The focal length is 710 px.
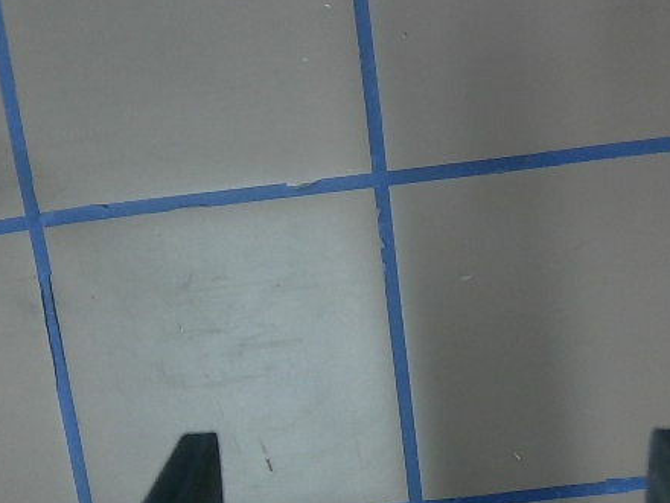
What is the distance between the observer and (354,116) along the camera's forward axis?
18.65 inches

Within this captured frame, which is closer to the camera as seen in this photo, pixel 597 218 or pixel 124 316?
pixel 597 218

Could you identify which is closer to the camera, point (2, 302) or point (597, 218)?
point (597, 218)

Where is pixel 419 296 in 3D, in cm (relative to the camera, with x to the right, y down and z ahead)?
(5.8, 3.1, 48.6)

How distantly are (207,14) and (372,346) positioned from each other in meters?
0.246

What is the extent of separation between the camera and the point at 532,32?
45.8 centimetres

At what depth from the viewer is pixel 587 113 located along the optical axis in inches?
18.16

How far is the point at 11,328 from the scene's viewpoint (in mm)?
512

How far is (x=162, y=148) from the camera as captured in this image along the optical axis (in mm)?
487

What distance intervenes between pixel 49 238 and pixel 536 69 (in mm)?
346

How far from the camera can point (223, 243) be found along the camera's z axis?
19.36 inches

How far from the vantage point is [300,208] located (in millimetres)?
485

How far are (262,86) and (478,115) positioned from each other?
143 millimetres

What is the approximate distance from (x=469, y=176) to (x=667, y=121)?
5.29 inches

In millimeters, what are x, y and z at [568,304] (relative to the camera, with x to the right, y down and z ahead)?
(160, 36, 478)

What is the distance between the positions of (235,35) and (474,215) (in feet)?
0.644

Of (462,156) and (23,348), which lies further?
(23,348)

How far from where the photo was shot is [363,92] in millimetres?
471

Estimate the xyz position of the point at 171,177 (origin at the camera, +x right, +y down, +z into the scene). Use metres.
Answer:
(-0.109, -0.049, 0.489)

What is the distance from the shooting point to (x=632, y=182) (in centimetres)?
46.4
